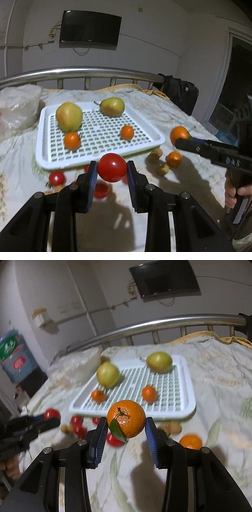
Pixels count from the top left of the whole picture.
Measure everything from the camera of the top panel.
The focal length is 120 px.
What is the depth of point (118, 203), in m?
0.183
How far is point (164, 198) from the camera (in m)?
0.064
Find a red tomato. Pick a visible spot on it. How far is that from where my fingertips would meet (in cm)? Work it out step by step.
Where the fingertips would meet: pixel (111, 165), depth ≈ 13.1 cm
Red tomato: pixel (112, 167), depth ≈ 10.4 cm
Forward = object depth - fingertip depth = 10.4 - 13.1 = -2.7 cm
Right of the fingertips ≈ 0.1 cm
Down from the fingertips ≈ -0.4 cm
Total distance = √(forward² + right² + down²) = √((-2.7)² + 0.1² + (-0.4)²) = 2.7 cm
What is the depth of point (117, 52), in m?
1.391
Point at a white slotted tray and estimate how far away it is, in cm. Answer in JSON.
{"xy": [154, 135], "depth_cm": 33.3}
